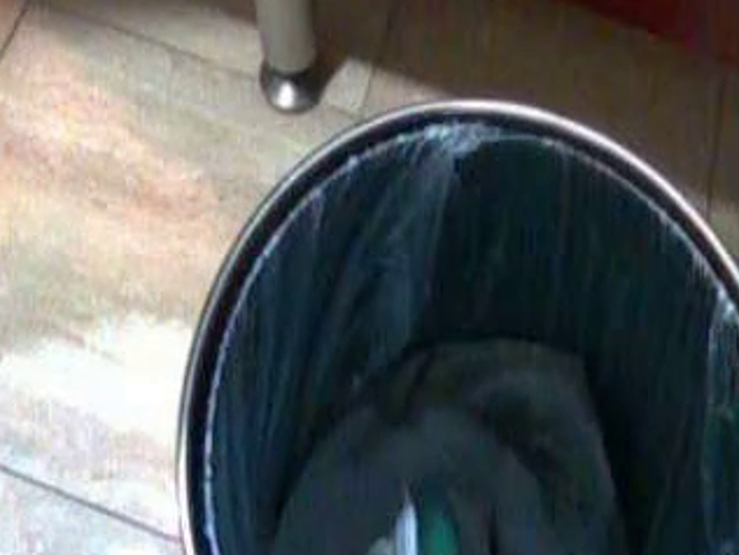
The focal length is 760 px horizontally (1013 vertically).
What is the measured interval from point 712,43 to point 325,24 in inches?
13.46

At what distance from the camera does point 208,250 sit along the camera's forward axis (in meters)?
0.586

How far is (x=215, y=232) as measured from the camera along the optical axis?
23.32 inches

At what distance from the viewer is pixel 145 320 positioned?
1.843 ft

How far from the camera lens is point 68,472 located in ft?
1.700

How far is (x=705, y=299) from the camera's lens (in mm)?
293

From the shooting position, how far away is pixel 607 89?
0.654 meters

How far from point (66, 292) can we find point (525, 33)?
40.7cm

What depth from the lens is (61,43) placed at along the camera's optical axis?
0.650 meters

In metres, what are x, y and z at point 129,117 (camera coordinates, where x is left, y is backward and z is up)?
(0.188, -0.626, 0.093)

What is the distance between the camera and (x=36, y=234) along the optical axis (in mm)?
584

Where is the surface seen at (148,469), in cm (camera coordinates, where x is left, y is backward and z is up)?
(15.0, -52.1, -9.9)

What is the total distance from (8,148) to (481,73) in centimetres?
37.8

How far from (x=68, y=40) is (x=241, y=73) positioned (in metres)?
0.140

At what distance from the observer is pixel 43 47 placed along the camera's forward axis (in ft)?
2.122

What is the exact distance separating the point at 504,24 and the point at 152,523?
42.6cm

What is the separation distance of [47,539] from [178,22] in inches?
13.12

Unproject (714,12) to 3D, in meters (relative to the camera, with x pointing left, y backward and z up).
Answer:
(-0.188, -0.410, 0.108)
